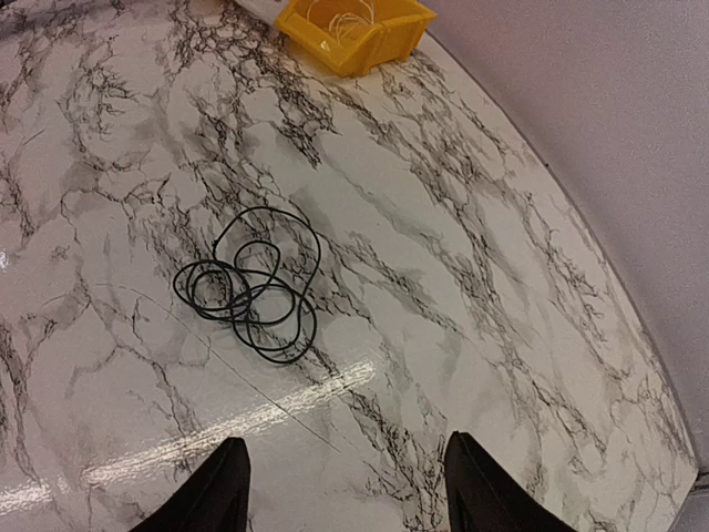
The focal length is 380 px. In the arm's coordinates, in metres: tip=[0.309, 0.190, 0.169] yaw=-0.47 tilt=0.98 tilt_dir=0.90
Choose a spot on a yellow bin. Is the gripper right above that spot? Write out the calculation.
Yellow bin: at (350, 47)
Where the gripper would land: (280, 454)
Error right in the picture: about 0.040 m
Error up in the picture: about 0.391 m
Picture right, in the arm's axes = (cos(yaw), sin(yaw)) = (cos(-0.47), sin(-0.47)) = (0.892, -0.453)
Picture up, in the arm's axes = (-sin(yaw), cos(yaw)) = (0.453, 0.892)
Move = error right * picture right + error up * picture up = 0.040 * (0.892, -0.453) + 0.391 * (0.453, 0.892) = (0.213, 0.331) m
Target = tip + move = (0.309, 0.190) + (0.213, 0.331) = (0.522, 0.521) m
Distance to move = sqrt(0.213^2 + 0.331^2) = 0.394 m
Lined up (within 0.02 m)? 0.394 >= 0.02, so no
